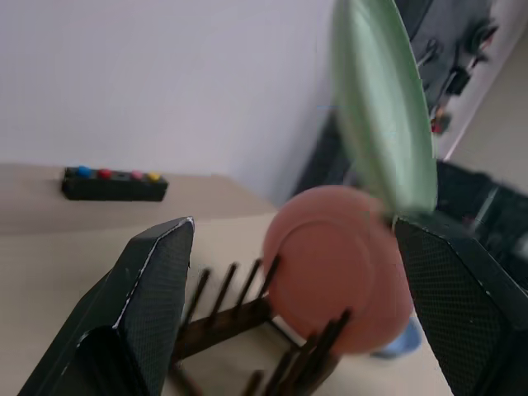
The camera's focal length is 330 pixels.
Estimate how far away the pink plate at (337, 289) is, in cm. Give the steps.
Real span ≈ 15.6 cm
Edges: (313, 189), (353, 352)
Apparent span = √((353 - 313)² + (352 - 189)²) = 168 px
Distance from the camera = focal length × real span / apparent span = 330 × 15.6 / 168 = 30.6 cm
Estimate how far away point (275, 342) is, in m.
0.375
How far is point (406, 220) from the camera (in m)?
0.093
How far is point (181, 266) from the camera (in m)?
0.093
